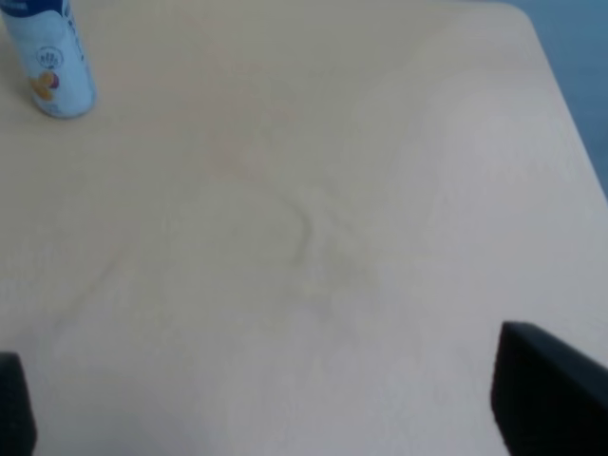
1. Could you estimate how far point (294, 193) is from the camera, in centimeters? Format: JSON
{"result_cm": 47.1}
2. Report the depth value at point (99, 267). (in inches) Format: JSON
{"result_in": 16.6}
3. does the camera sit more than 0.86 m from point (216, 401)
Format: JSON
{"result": false}
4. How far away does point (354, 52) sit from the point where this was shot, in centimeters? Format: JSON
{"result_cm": 57.5}
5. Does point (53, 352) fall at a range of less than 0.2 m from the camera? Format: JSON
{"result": false}
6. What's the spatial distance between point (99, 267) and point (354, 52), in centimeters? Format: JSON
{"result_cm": 32.2}
